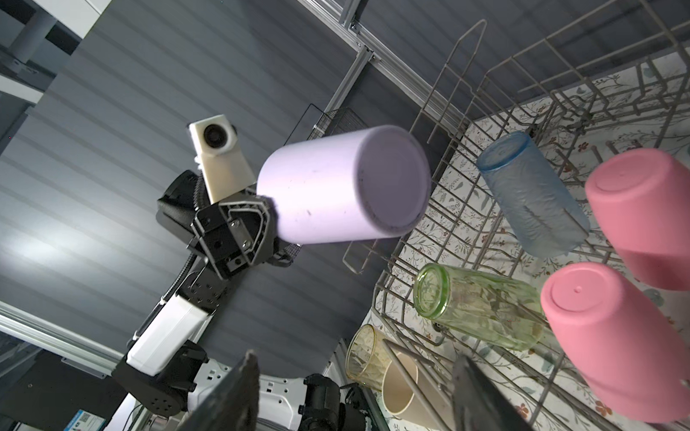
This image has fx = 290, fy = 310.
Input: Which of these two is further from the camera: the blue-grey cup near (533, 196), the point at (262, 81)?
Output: The point at (262, 81)
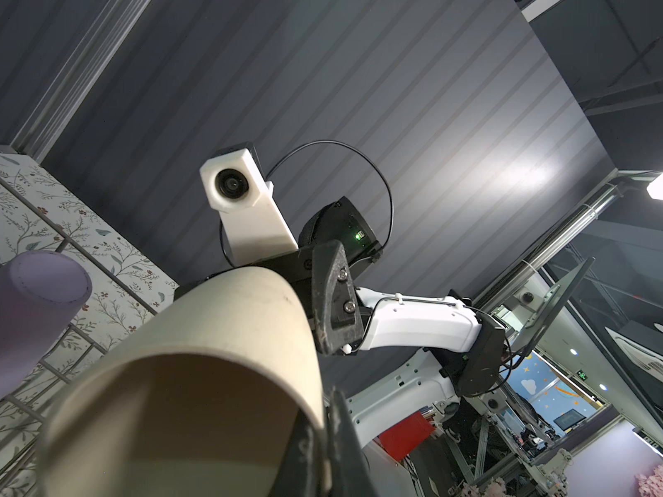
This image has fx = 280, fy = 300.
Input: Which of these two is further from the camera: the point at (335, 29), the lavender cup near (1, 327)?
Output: The point at (335, 29)
